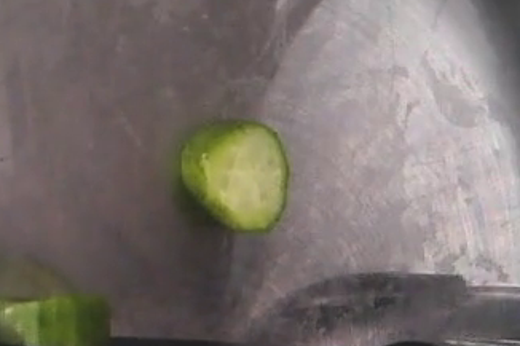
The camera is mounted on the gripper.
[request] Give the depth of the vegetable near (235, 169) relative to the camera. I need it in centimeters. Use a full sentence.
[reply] The camera sees the vegetable near (235, 169) at a depth of 15.8 cm.
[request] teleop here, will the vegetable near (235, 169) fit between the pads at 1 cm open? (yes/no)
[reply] No.
